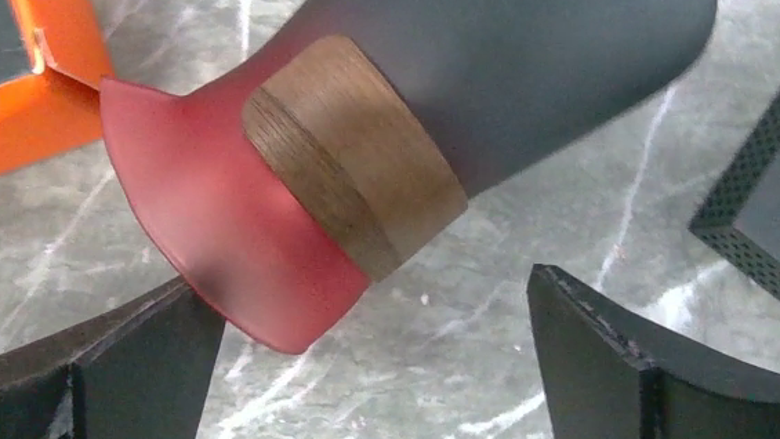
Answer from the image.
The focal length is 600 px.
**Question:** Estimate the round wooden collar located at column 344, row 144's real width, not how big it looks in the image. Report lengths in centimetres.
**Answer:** Roughly 2.9 centimetres.

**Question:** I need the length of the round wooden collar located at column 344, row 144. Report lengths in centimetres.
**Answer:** Probably 4.7 centimetres.

